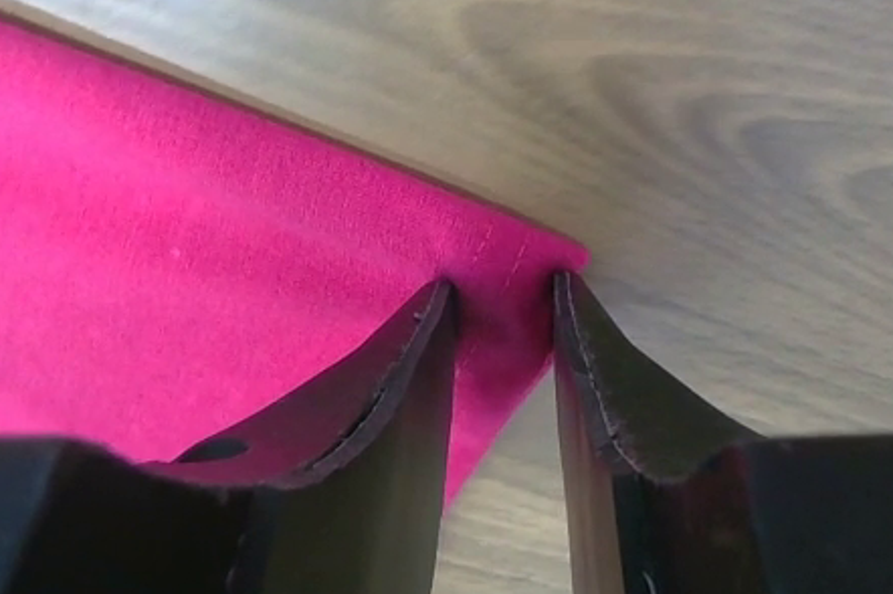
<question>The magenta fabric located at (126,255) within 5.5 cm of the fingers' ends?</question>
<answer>no</answer>
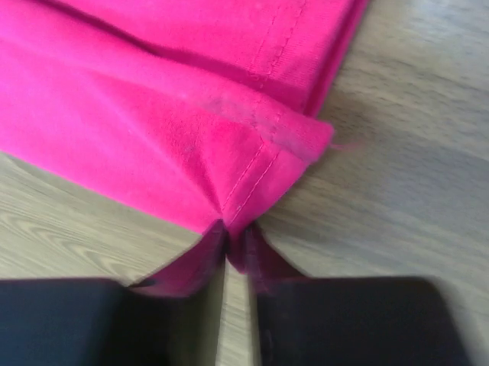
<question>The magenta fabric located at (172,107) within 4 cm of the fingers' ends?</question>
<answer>no</answer>
